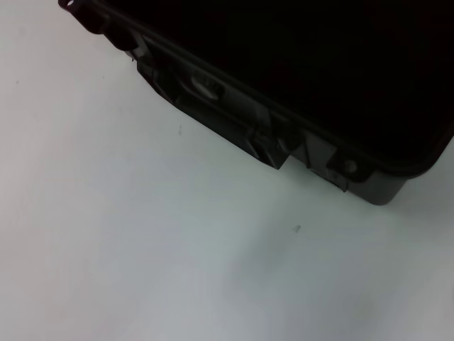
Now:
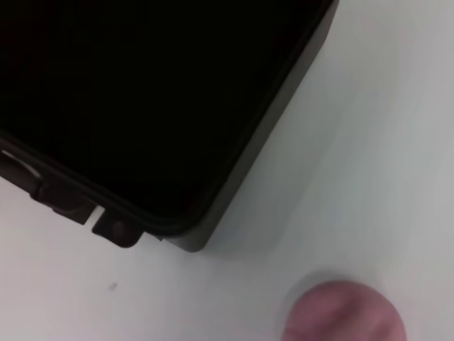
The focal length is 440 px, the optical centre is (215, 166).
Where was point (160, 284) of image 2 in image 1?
[341, 232]
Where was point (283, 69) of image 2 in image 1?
out of view
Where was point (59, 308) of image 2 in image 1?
[247, 241]
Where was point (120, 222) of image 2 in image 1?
[353, 160]
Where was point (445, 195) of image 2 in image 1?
out of view
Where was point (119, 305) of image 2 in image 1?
[302, 246]
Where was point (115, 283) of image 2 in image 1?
[299, 226]
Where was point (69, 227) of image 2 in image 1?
[256, 173]
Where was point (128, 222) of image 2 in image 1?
[360, 160]
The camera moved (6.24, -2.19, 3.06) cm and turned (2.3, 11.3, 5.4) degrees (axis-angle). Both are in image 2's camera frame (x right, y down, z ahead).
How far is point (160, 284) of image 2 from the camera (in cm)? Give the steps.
Same point in image 1: (341, 232)
Lens distortion: small
Corrected for the turn = (341, 232) rotated by (-2.3, -11.3, -5.4) degrees = (258, 240)
Disparity in x = 258 - 160 = 98 px
Pixels from centre = 258 - 215 = 43 px
Depth = (focal length * move right - pixels from centre * move ahead) / disparity = (440 * 6.24 - 43 * 3.06) / 98 = (2745.6 - 131.58) / 98 = 2614.02 / 98 = 26.7 cm
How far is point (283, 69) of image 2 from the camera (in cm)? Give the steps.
Same point in image 1: out of view, so can't triangulate
Depth ≈ 21.2 cm
